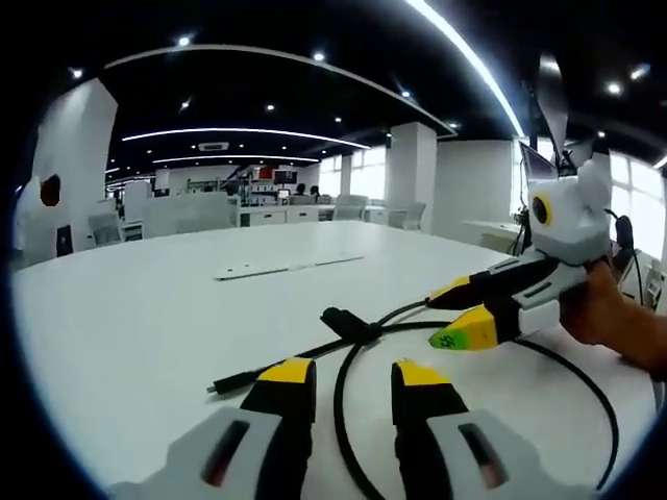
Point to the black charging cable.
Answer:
(340, 414)

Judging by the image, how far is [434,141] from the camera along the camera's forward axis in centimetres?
434.2

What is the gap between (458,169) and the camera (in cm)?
494.8

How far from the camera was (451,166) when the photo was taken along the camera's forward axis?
16.652 feet

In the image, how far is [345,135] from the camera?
5706 mm

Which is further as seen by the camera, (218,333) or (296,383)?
(218,333)

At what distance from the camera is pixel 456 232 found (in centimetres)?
522.1

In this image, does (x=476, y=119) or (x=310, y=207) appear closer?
(x=310, y=207)

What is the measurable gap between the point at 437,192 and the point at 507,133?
2620 millimetres

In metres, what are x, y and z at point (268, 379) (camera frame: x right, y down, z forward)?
(-0.034, 0.052, 0.077)

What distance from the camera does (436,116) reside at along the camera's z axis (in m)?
3.79

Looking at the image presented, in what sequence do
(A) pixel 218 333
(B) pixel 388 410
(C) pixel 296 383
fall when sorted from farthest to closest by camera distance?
(A) pixel 218 333 → (B) pixel 388 410 → (C) pixel 296 383

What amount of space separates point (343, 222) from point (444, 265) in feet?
2.41

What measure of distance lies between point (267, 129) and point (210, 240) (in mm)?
5359

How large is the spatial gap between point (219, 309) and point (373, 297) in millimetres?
197

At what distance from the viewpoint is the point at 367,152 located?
6264 mm

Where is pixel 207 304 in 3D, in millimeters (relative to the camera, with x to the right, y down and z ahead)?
(-180, 61, 232)

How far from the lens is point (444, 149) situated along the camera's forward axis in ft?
16.96

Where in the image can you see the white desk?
(125, 313)
